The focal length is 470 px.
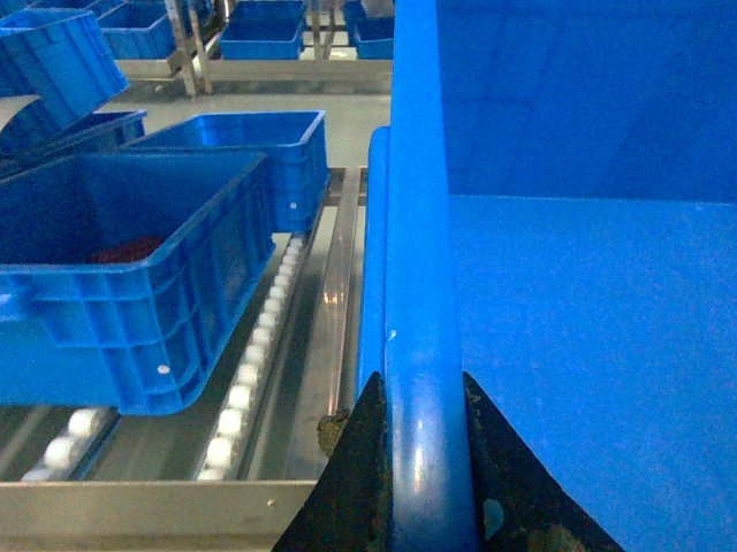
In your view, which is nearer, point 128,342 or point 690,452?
point 690,452

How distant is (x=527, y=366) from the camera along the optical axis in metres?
0.257

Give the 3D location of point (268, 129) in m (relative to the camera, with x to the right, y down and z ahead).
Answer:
(-0.267, -0.379, 1.119)

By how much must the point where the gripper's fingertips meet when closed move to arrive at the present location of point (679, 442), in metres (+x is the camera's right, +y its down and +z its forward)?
(0.144, 0.057, 0.135)

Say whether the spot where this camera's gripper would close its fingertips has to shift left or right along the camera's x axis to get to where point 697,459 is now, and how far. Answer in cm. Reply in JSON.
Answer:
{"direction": "right", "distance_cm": 15.0}

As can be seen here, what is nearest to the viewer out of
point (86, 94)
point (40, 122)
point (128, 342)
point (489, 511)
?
point (489, 511)

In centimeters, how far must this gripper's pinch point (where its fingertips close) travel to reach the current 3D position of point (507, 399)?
15.9

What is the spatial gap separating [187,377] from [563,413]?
0.348m

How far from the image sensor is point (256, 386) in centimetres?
50.7

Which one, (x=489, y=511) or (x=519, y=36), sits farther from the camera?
(x=519, y=36)

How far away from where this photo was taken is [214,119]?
1.107 metres

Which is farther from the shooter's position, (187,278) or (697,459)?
(187,278)

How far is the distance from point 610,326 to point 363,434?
24.2cm

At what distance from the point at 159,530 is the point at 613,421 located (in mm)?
339

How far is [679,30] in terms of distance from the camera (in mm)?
237

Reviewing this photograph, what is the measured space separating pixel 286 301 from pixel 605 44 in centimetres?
52.0

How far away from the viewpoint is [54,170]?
0.704 meters

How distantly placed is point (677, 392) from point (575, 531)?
234 mm

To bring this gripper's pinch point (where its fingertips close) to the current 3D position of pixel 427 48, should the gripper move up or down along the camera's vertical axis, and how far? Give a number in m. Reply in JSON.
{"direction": "up", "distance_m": 0.099}

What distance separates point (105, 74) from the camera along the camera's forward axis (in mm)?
1005

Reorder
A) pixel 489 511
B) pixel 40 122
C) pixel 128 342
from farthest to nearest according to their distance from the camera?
pixel 40 122, pixel 128 342, pixel 489 511

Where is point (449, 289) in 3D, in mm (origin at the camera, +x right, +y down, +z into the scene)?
(15, 1, 101)

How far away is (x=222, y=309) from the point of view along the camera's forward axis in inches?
20.75

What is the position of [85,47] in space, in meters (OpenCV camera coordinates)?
(-0.613, -0.499, 0.964)

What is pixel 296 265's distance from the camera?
2.505ft

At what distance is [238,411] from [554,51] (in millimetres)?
406

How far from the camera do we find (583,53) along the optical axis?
0.786ft
